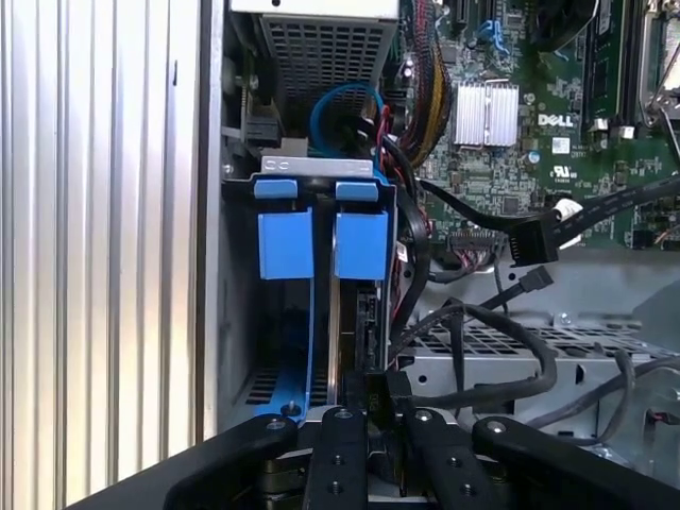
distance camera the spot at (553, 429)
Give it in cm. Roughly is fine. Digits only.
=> 23
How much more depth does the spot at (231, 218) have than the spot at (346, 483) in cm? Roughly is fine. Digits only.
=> 9
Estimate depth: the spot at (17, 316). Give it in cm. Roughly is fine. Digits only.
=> 31
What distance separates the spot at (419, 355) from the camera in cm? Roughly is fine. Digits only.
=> 23
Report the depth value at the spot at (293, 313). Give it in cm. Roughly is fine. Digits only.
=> 31
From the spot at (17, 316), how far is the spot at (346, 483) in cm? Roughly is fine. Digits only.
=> 34
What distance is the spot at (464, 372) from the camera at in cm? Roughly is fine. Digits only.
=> 23
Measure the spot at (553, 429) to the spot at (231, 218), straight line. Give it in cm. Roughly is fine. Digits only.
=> 20
